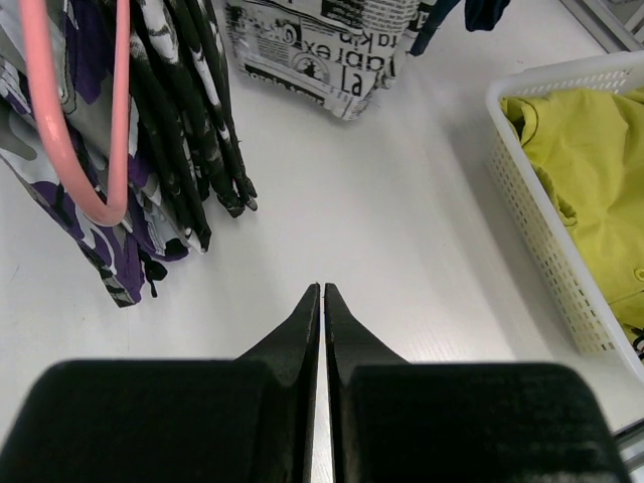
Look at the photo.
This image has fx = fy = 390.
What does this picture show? A dark two-fingered gripper is over a plain white surface, with hanging patterned fabrics, a piece of cloth with printed lettering, and a white basket holding yellow-green cloth around it.
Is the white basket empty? No
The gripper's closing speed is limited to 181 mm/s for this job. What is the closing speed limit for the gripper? 181 mm/s
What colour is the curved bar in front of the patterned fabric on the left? Pink
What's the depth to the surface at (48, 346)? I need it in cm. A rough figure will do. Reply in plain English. It's about 39 cm away.
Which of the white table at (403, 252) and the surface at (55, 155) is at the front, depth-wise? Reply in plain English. It's the surface at (55, 155).
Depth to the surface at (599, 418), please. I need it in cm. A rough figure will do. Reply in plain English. Around 3 cm.
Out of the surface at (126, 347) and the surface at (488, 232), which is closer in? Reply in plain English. The surface at (126, 347) is closer.
